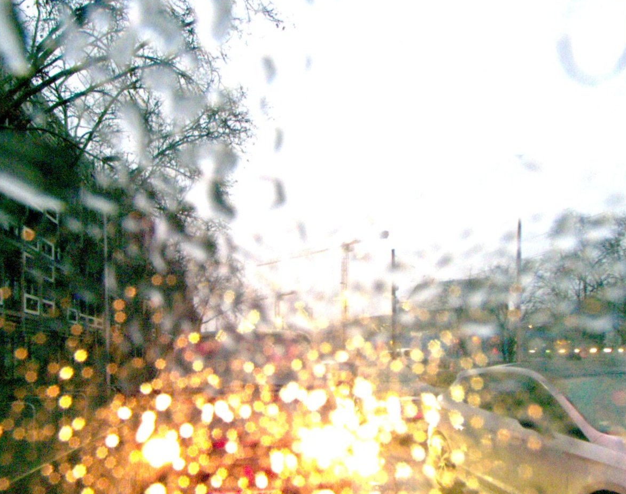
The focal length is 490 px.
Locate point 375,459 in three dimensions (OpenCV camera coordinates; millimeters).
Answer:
(1231, 4171, 9113)

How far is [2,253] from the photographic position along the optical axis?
24906mm

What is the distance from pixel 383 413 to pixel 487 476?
4.99 meters

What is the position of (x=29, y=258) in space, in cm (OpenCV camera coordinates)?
(-1810, 70, 2989)

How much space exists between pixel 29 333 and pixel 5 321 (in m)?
5.28

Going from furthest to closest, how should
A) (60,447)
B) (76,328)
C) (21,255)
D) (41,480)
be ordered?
(76,328) > (21,255) > (60,447) > (41,480)

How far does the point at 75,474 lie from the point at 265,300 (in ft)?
187

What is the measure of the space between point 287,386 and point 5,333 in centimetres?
2786

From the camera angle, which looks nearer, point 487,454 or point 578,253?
point 487,454

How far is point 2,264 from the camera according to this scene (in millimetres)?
24847

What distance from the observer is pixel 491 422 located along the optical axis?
4.63 m

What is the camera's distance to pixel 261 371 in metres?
5.45

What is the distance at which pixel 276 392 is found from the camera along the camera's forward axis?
495 centimetres

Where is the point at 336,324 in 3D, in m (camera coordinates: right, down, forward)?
(2.46, 8.80, 54.26)

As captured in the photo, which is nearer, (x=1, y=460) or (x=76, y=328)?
(x=1, y=460)

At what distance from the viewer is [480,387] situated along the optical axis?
5167 millimetres

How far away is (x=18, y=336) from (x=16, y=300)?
243 centimetres

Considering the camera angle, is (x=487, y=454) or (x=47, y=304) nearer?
(x=487, y=454)

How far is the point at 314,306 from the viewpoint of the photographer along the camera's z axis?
68314 mm

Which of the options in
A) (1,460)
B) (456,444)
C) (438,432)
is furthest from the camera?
(1,460)

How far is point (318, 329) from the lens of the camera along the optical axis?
6376 centimetres

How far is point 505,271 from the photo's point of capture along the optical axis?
74682 millimetres

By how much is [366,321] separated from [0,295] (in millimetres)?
28913
